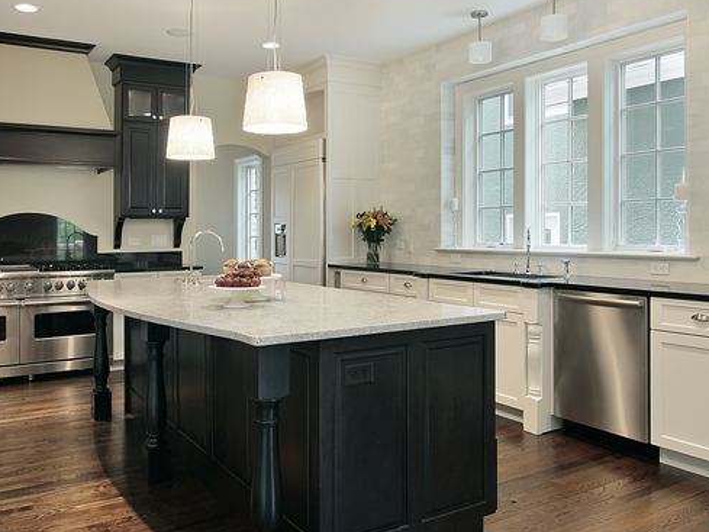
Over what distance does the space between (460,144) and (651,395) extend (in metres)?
2.87

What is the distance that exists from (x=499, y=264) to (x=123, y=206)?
3450 mm

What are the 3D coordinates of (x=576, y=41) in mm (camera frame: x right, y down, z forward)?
(1534, -1571, 4638)

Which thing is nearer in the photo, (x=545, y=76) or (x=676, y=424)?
(x=676, y=424)

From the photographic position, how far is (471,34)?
5446mm

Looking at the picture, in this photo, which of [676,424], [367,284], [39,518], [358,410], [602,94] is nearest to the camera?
[358,410]

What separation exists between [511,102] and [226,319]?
3820 millimetres

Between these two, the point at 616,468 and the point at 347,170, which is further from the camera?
the point at 347,170

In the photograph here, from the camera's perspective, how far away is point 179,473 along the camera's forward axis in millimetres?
3413

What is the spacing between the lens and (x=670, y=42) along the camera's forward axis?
421 centimetres

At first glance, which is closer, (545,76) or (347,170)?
(545,76)

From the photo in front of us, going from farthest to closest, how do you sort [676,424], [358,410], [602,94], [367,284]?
[367,284]
[602,94]
[676,424]
[358,410]

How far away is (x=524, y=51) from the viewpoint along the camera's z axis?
5.04 m

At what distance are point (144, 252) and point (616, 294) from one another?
4524 mm

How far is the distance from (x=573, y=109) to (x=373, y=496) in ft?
11.8

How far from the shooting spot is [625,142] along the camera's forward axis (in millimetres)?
4552

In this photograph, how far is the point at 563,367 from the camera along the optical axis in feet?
13.6

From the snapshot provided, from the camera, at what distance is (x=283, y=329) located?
7.01ft

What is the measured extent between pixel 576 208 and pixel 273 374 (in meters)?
3.47

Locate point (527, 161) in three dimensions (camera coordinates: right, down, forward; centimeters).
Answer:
(134, -82, 522)

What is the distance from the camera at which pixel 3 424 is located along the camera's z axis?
165 inches

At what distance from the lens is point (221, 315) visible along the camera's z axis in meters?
2.56

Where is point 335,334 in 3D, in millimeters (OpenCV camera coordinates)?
(-67, 226, 2171)
